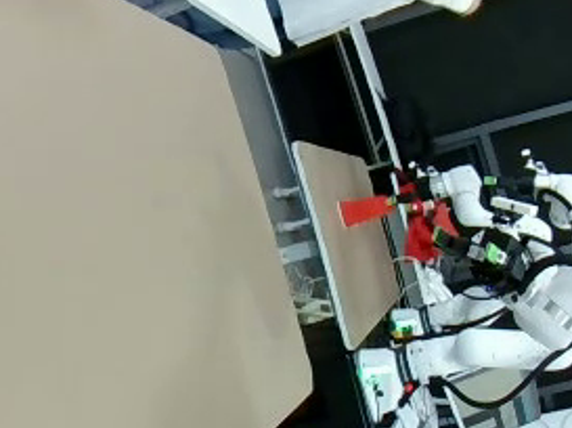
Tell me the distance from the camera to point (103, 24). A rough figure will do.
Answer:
Seen from the camera, point (103, 24) lies at a depth of 34 in.
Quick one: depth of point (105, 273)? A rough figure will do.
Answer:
The camera depth at point (105, 273) is 27 in.
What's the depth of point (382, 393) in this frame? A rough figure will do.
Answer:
The distance from the camera to point (382, 393) is 87 in.
